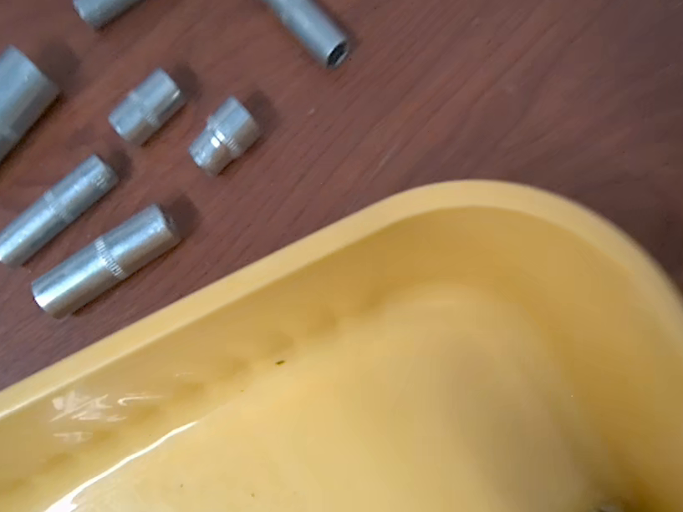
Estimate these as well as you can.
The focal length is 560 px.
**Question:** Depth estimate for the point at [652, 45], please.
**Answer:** The point at [652, 45] sits about 7.7 in away.

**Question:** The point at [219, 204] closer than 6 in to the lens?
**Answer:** no

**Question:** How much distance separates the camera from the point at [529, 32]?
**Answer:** 7.9 in.

